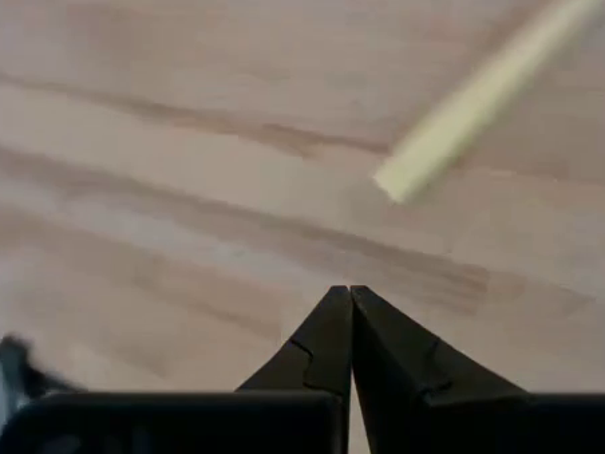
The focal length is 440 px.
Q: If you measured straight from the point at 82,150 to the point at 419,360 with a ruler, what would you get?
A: 27.8 cm
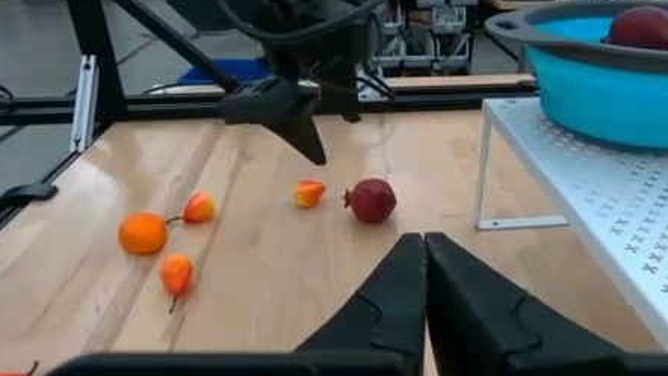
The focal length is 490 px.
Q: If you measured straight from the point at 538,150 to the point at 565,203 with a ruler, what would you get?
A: 7.1 cm
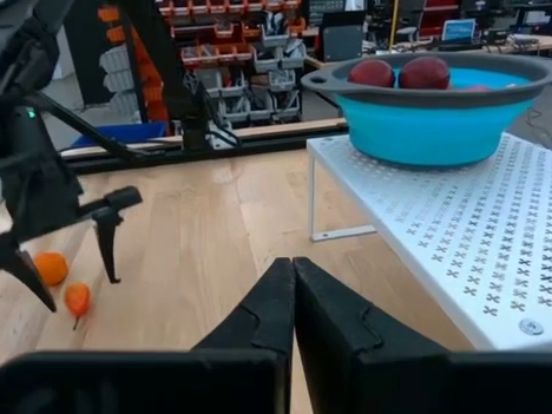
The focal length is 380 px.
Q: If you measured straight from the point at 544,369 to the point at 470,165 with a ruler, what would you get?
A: 37.3 cm
